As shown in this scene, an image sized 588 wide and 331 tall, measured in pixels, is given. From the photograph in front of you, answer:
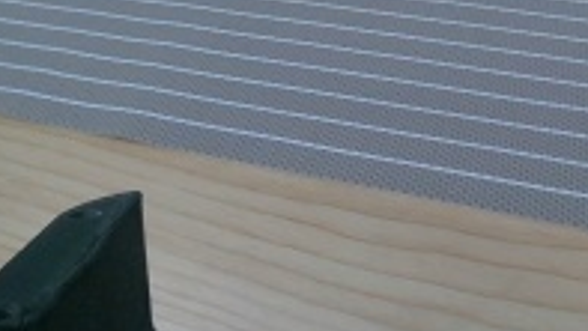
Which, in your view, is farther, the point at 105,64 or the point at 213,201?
the point at 105,64

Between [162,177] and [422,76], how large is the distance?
9.9 cm

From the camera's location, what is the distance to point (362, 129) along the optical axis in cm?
22.1

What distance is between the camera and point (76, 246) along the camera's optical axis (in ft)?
0.26

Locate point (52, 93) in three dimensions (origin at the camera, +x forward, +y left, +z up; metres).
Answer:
(0.248, 0.090, 0.027)

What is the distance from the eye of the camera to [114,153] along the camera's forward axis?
22.4cm

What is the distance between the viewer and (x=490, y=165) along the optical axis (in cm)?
20.5

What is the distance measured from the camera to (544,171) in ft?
0.66

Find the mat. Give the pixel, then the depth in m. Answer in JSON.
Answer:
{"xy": [267, 13], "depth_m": 0.268}

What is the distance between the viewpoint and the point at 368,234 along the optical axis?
19.3cm

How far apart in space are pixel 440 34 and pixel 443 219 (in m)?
0.09

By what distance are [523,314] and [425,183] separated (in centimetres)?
5.1

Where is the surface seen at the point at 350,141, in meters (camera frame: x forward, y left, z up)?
(0.218, -0.019, 0.008)

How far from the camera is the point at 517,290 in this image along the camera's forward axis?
0.17m

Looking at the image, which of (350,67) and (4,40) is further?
(4,40)

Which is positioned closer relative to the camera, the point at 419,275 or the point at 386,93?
the point at 419,275

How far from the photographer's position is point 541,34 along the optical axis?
0.804ft

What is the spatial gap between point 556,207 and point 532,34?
8.3 cm
